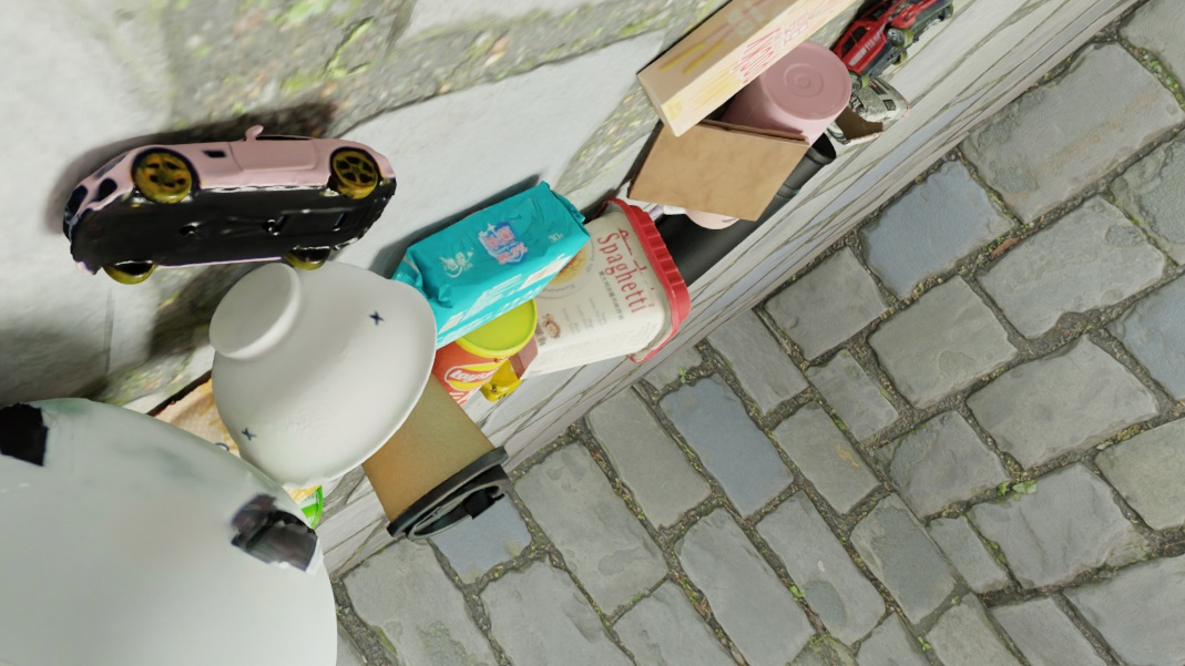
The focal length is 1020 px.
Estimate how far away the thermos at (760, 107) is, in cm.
77.1
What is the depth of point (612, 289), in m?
0.725
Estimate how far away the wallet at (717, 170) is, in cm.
72.7
